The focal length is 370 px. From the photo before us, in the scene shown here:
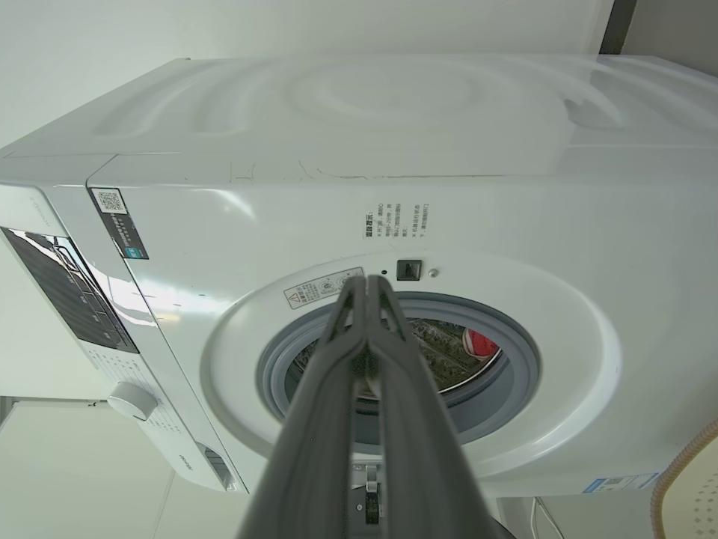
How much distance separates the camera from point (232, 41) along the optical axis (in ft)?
2.363

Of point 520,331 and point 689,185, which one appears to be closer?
point 689,185

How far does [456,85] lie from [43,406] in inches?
72.63

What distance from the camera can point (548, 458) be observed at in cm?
53.7

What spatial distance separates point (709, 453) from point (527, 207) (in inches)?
15.69

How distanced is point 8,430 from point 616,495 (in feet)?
6.439

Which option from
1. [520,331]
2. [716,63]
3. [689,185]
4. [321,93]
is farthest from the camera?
[716,63]

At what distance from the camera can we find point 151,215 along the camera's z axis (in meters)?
0.278

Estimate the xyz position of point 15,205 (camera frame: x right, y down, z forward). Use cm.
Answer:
(-26.9, -5.0, 28.1)

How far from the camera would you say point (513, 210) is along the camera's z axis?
10.68 inches

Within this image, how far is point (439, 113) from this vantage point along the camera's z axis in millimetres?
373

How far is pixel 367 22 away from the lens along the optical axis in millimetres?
705

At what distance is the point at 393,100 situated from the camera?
0.413m

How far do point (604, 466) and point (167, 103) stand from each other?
0.792m

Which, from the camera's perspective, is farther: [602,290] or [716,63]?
[716,63]

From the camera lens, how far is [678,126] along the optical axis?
1.098 ft

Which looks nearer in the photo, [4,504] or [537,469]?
[537,469]

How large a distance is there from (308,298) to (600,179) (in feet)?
0.854

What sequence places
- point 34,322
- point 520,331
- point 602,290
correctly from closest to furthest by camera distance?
1. point 602,290
2. point 520,331
3. point 34,322

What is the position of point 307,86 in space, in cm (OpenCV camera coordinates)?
(-6.7, -23.7, 47.2)

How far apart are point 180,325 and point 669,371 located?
0.528m

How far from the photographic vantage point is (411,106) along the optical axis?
39.3 cm

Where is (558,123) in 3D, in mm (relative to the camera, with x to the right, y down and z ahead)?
(189, -139, 343)
